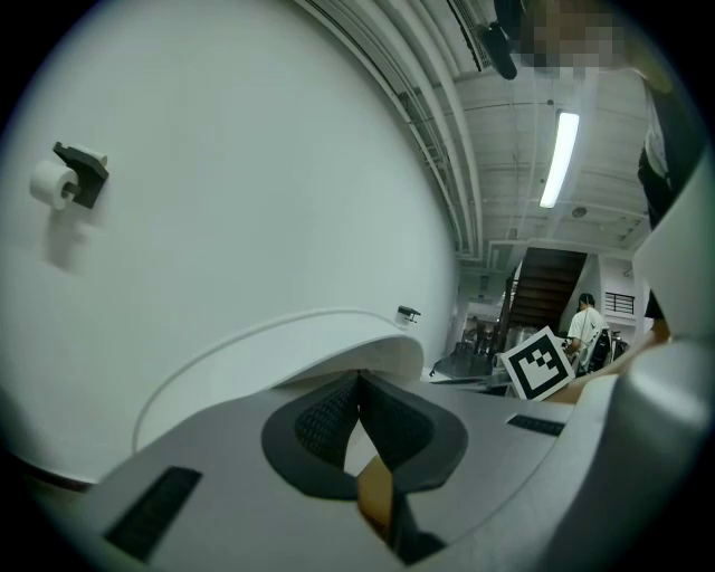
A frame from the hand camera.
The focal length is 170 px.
In camera coordinates, the spot at pixel (331, 158) has a depth of 24.9 inches.
In camera coordinates, the spot at pixel (455, 232) has a depth of 100.7 inches.
In camera coordinates, the spot at pixel (303, 168) has a depth of 21.6 inches.
In camera coordinates, the spot at pixel (403, 432) has a depth of 2.5 inches.
In camera coordinates, the spot at pixel (449, 189) has a depth of 66.6 inches.
In camera coordinates, the spot at pixel (489, 288) has a depth of 149.4 inches.
